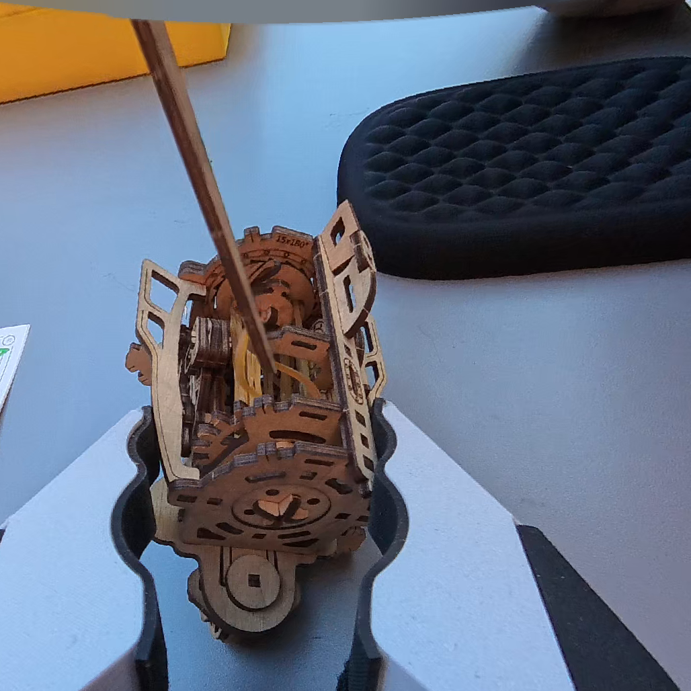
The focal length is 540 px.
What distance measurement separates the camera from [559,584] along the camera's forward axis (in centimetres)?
8.0

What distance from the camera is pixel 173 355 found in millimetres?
138

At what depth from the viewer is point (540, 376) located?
0.21 meters

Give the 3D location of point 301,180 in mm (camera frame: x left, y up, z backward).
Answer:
(27, 84, -315)

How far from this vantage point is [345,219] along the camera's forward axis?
16.4cm

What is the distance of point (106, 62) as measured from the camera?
415 mm

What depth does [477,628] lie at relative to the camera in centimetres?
7.1

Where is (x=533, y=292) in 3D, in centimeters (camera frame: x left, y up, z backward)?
(-7.3, 1.7, -24.1)

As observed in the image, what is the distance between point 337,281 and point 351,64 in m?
0.29

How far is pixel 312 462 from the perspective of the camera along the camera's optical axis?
0.11 meters

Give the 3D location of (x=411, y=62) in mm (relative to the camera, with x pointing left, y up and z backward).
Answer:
(-35, 167, -388)

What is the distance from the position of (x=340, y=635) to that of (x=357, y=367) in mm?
80

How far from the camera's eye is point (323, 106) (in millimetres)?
365

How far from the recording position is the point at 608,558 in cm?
16.2
